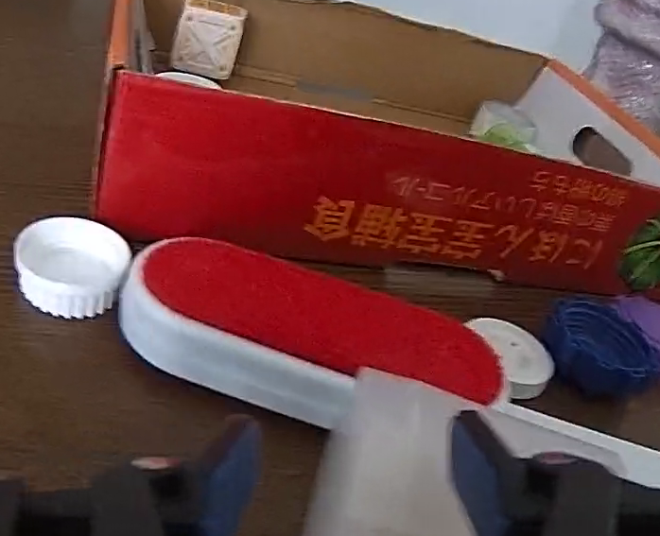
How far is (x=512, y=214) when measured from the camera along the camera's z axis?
31.0cm

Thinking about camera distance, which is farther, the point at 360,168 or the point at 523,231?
the point at 523,231

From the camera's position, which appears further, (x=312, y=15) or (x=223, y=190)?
(x=312, y=15)

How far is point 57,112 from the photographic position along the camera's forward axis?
1.142 ft

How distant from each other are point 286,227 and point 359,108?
0.222 meters

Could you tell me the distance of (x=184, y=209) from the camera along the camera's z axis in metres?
0.273

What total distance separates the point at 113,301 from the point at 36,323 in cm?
2.9

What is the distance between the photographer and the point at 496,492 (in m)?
0.103

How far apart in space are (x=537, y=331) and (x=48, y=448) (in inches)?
8.53

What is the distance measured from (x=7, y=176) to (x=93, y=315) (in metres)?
0.100

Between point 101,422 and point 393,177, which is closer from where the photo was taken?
point 101,422

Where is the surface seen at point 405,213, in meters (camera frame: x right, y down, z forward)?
(0.032, -0.023, 0.296)

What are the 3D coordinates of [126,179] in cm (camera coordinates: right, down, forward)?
(-7.7, -3.3, 25.9)

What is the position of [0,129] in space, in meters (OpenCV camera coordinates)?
(-0.162, -0.067, 0.317)

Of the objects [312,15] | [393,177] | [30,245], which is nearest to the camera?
[30,245]

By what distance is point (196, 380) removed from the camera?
0.212m

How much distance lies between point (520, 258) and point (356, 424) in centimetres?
18.4

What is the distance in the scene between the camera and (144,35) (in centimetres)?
40.1

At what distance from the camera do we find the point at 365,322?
228 mm

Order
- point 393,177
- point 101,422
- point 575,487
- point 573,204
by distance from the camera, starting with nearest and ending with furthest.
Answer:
point 575,487 < point 101,422 < point 393,177 < point 573,204

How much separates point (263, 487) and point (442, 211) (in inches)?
5.96

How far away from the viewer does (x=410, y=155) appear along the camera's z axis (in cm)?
28.0

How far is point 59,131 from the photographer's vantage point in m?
0.333
